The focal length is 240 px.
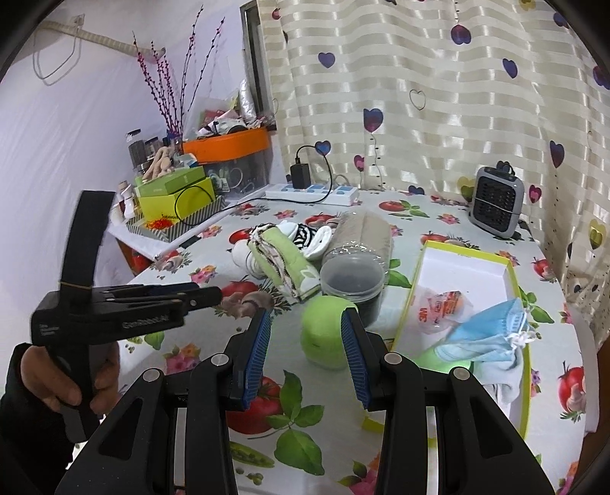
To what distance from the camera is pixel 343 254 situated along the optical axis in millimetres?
279

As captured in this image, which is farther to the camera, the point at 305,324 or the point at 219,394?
the point at 305,324

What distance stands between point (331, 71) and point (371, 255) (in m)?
0.542

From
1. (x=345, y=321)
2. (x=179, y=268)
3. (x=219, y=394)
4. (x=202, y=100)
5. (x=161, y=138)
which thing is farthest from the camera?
(x=161, y=138)

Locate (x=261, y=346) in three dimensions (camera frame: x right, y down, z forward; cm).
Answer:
(-1.8, 4.0, 9.6)

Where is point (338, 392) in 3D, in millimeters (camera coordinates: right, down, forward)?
(33, 129, 193)

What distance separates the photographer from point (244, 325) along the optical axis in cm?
28.0

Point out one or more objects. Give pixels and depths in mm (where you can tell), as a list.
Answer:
- small grey fan (495, 205): 346 mm
- clear plastic jar (352, 277)
- orange-lidded bin (228, 146): 603 mm
- folded green cloth (282, 266): 292 mm
- striped sock (309, 232)
- rolled green cloth (324, 335): 186 mm

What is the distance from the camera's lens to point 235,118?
0.639 metres

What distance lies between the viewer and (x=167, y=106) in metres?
0.717

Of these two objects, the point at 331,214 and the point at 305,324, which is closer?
the point at 305,324

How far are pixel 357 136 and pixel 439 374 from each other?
0.626m

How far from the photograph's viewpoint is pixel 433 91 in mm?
391

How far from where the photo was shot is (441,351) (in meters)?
0.183

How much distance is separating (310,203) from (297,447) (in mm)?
539

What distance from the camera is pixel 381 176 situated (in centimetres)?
60.6

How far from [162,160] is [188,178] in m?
0.368

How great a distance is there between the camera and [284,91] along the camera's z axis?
1.901 feet
